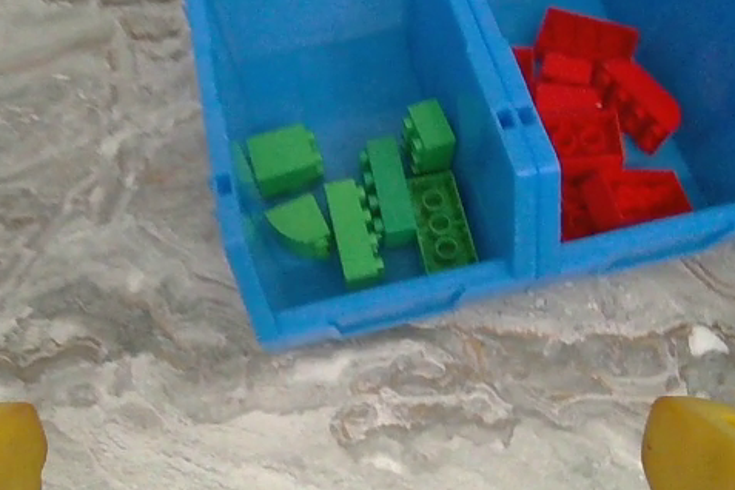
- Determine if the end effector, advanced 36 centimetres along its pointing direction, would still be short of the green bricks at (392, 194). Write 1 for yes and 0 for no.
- 0
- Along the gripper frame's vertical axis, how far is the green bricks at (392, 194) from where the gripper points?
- down: 8.0 centimetres
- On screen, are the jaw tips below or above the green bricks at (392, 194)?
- below
